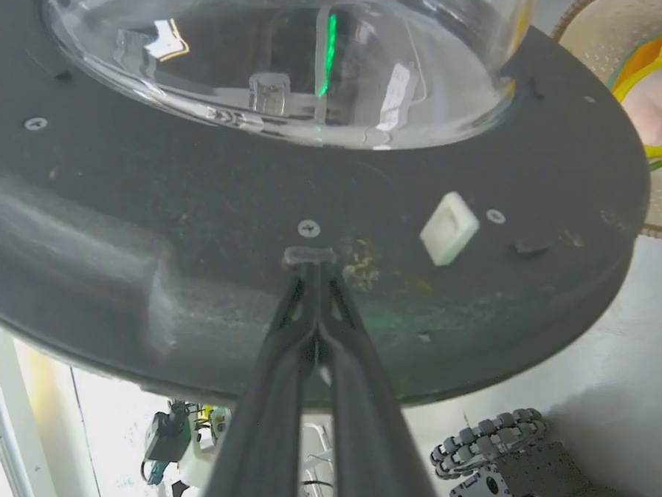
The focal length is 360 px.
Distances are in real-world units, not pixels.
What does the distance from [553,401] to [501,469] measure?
5.87 inches

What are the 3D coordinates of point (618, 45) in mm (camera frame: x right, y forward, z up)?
(335, 429, 236)

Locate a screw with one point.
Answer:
[308,227]

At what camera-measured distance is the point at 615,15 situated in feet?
1.30

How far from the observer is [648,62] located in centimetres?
39.2

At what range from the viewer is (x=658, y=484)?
0.49 m

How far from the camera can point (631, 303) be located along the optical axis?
0.51m

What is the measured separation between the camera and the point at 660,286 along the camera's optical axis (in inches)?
18.76

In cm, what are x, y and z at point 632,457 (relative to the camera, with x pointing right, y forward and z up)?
(43.3, 52.2, -30.0)

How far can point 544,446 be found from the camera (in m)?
0.64

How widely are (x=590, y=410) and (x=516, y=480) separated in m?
0.16

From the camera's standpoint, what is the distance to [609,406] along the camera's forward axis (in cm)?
55.3

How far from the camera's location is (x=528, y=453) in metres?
0.63

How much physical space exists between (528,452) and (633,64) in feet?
1.97

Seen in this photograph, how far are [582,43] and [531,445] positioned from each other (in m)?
0.63
